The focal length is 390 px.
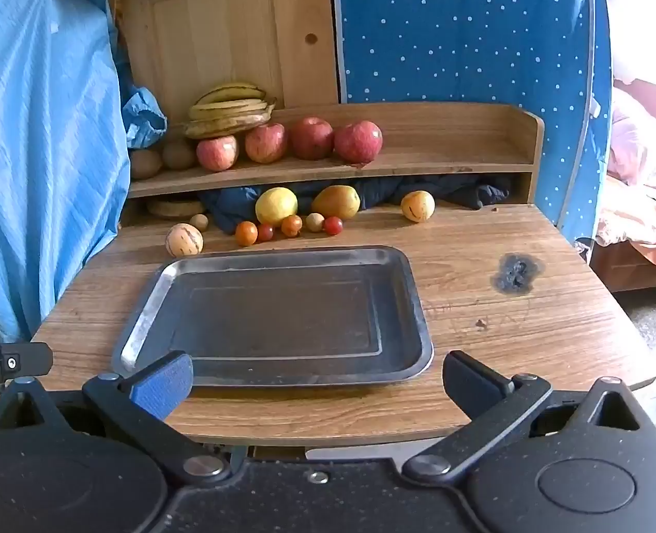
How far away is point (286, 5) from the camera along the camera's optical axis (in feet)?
1.570

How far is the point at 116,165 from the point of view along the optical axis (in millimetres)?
489

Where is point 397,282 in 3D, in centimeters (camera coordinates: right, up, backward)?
(7.4, -1.8, -41.2)

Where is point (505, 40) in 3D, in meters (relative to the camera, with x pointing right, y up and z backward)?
(0.282, 0.352, -0.485)

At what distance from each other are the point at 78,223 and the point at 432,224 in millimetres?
489

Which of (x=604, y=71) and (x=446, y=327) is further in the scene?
(x=604, y=71)

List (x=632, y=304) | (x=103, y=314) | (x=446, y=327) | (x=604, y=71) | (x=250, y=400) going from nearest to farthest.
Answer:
1. (x=250, y=400)
2. (x=446, y=327)
3. (x=103, y=314)
4. (x=604, y=71)
5. (x=632, y=304)

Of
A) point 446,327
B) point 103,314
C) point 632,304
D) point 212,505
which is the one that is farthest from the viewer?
point 632,304

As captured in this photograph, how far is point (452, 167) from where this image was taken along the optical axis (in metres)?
0.513

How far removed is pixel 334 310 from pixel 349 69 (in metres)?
0.378

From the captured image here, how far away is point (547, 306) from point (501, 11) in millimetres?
442

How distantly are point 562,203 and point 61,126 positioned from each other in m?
0.827

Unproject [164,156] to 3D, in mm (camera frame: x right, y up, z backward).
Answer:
(-257, 174, -554)

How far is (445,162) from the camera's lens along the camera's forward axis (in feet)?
1.711

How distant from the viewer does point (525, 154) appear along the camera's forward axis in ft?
1.711

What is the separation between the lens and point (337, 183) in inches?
21.30

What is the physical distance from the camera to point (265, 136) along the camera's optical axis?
526 mm

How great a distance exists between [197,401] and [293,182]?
0.335m

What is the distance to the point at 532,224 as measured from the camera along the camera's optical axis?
491 mm

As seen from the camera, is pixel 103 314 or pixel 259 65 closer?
pixel 103 314

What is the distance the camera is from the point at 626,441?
52mm

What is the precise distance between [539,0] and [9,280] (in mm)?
867

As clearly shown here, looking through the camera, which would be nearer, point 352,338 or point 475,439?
point 475,439
